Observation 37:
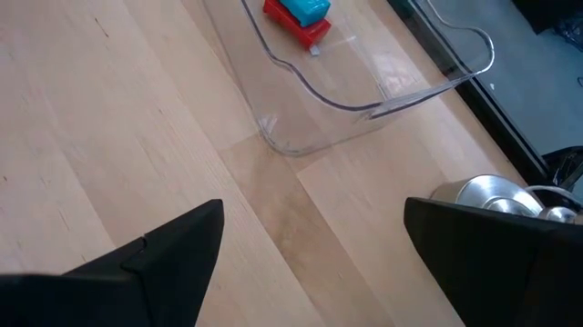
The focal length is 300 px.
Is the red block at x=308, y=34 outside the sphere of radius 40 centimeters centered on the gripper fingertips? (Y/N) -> N
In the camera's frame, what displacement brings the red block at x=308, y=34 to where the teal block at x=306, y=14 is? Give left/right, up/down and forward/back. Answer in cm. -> Left 0.3 centimeters; up 1.2 centimeters; back 1.5 centimeters
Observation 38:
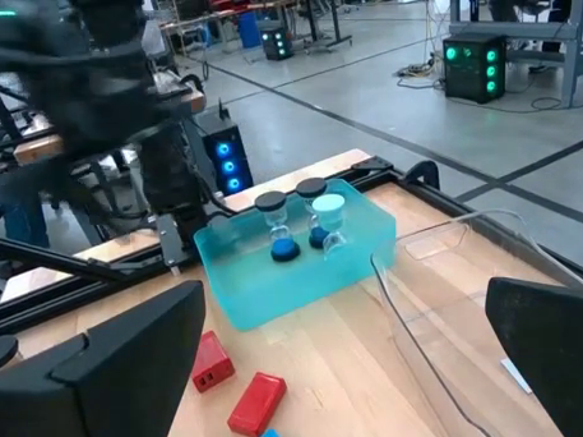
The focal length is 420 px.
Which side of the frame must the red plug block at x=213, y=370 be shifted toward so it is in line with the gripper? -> Right
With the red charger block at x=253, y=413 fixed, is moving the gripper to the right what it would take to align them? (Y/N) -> N
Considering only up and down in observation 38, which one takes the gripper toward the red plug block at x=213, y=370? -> Down
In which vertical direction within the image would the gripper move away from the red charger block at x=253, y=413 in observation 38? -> Up
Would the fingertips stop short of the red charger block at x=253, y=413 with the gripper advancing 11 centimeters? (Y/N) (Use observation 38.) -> Y
